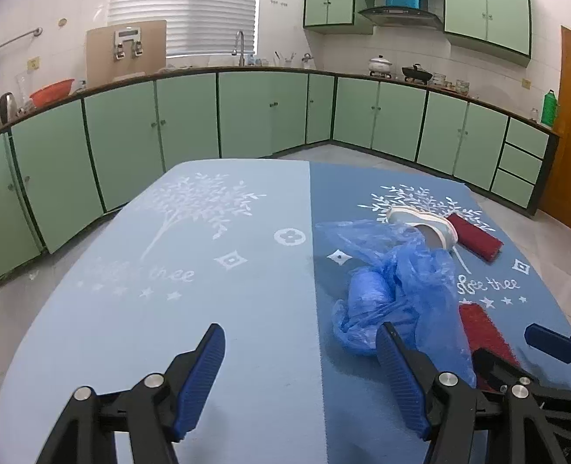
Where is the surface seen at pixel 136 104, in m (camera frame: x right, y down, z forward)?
(-0.847, -0.733, 1.218)

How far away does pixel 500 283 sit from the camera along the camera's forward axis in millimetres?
219

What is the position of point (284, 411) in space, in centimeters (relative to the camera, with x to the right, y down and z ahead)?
(-0.2, 10.4, 13.0)

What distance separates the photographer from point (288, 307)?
20.3 cm

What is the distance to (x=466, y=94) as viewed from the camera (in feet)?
5.434

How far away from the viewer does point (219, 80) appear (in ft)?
5.022

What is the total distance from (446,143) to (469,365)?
231.4 cm

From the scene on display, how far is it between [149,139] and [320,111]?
1637mm

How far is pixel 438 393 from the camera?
6.0cm

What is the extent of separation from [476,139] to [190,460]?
7.871 feet

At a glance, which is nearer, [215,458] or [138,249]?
[215,458]

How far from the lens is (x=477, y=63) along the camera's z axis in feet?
5.491

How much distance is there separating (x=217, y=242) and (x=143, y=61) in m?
1.712

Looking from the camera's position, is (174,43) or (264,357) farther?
(174,43)

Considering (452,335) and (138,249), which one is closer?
(452,335)

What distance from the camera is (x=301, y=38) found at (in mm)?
2437

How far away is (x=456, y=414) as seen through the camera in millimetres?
48

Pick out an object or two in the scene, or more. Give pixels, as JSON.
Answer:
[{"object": "crumpled blue plastic bag", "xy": [391, 283]}]
